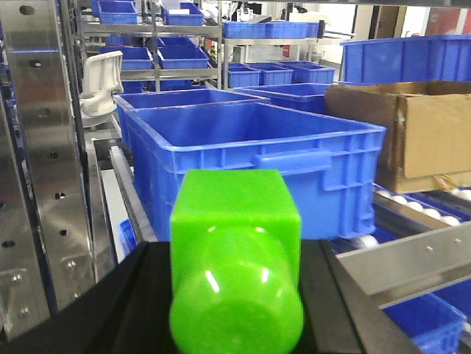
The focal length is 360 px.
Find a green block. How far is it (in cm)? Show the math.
Pixel: (235, 222)
Edge pixels: (171, 261), (299, 261)
Size in the image = 299 - 171 = 128 px
Physical size: about 3.2 cm
Distance = focal length * physical size / size in the image = 360 * 3.2 / 128 = 9.0 cm
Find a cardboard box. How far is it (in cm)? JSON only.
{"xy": [434, 125], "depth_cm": 63.2}
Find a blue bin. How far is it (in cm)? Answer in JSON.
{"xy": [324, 185], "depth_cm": 54.1}
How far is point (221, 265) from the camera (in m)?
0.08
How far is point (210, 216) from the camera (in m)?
0.09
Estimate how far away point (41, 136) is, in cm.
38.7
